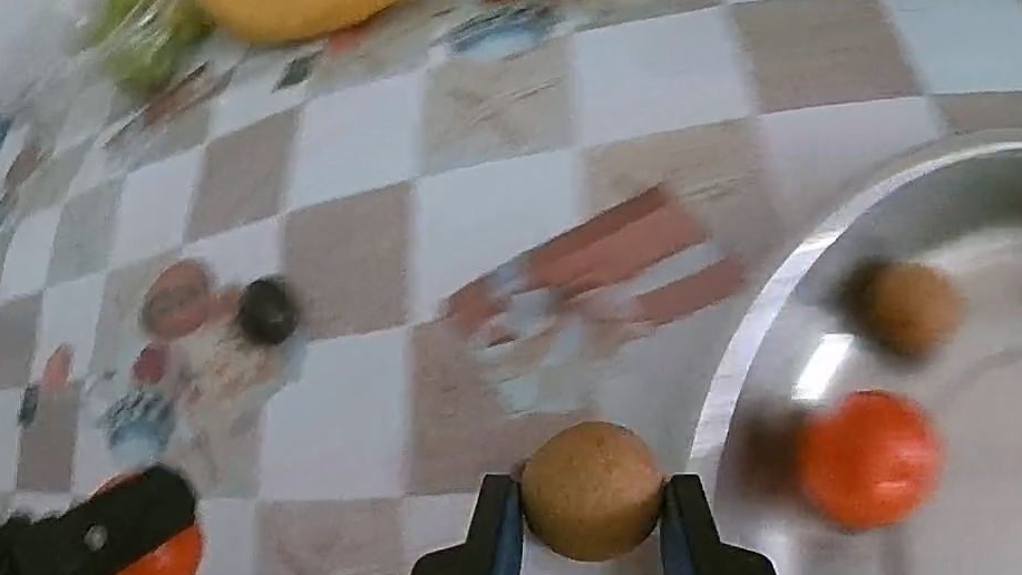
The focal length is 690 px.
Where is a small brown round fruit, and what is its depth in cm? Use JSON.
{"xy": [589, 481], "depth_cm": 11.5}
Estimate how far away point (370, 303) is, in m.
0.251
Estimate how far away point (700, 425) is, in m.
0.172
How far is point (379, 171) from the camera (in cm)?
27.2
